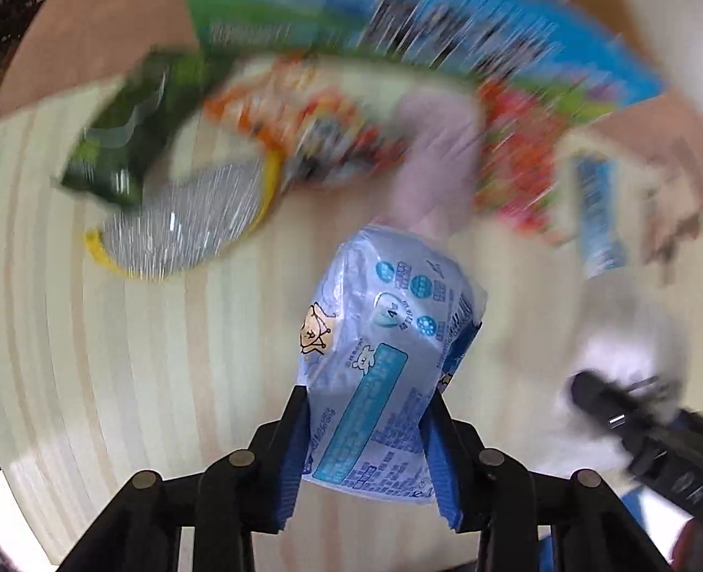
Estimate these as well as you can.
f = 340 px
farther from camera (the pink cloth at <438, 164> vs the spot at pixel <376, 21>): the pink cloth at <438, 164>
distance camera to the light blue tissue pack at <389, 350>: 105 millimetres
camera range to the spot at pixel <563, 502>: 58 millimetres
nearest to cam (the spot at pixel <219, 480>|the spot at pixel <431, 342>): the spot at pixel <219, 480>
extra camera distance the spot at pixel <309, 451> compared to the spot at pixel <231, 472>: 34 millimetres
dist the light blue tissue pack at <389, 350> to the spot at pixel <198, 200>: 182 millimetres
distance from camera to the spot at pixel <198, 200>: 215 millimetres
